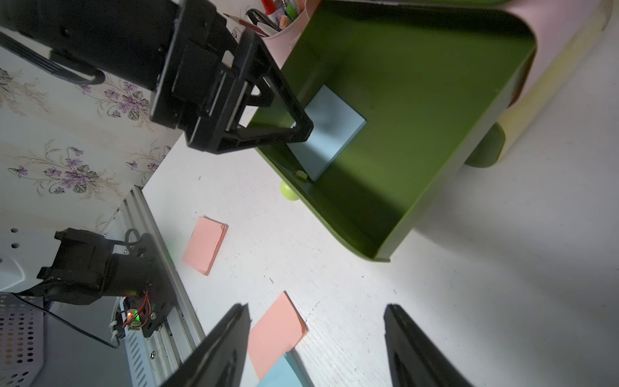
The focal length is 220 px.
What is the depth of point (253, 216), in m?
0.340
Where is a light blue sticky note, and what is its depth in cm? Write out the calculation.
Position in the image: (338, 123)
Edge pixels: (297, 159), (345, 103)
Apparent size = √((345 − 297)² + (159 − 103)²) = 74 px
True size ≈ 7.6 cm
Distance from the camera = focal length × true size / apparent size = 220 × 7.6 / 74 = 22.6 cm
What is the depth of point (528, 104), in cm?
15.9
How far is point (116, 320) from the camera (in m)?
0.405
